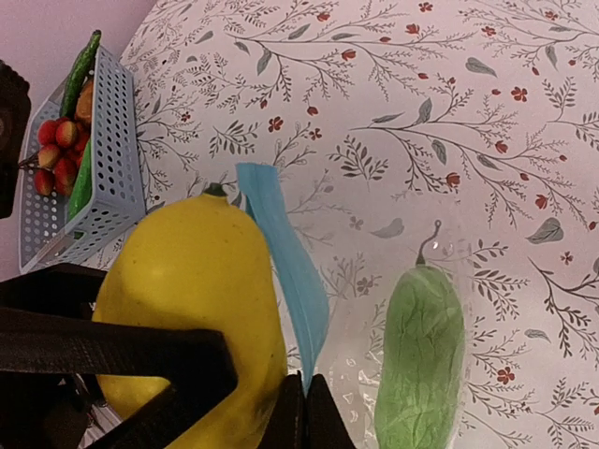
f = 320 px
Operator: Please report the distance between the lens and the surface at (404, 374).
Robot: 20.8 centimetres
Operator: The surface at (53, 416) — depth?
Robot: 7.5 centimetres
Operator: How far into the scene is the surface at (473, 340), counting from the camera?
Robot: 20.3 centimetres
